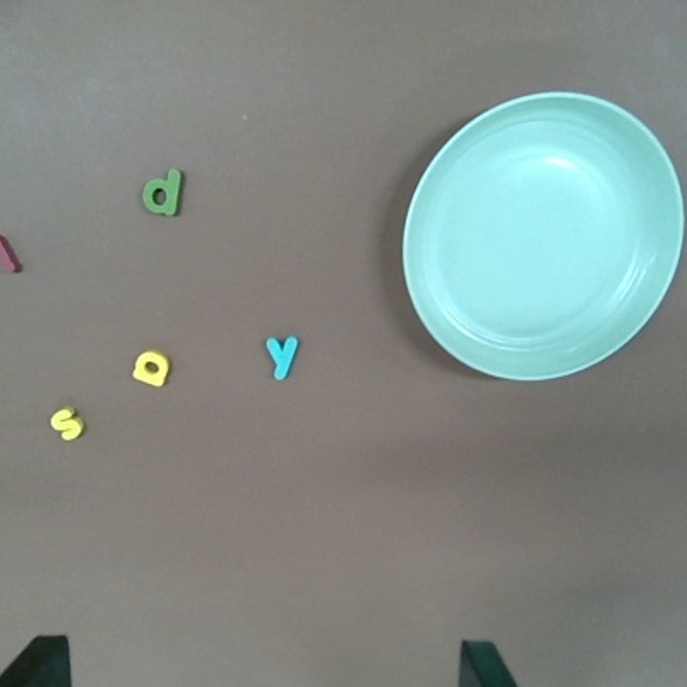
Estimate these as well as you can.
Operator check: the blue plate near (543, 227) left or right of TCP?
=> right
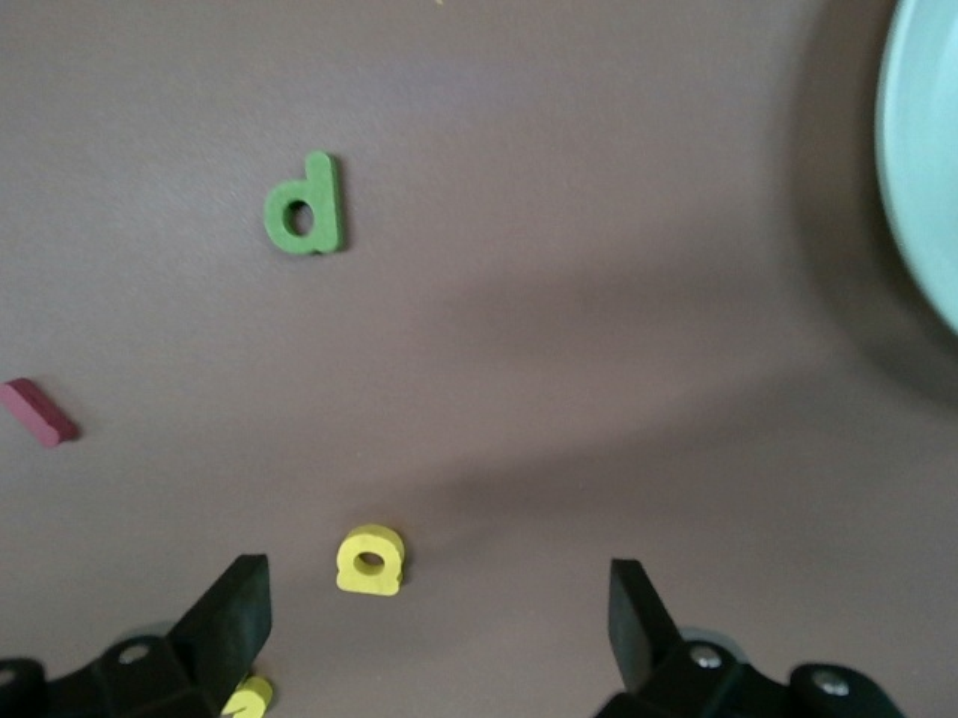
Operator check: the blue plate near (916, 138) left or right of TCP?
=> right
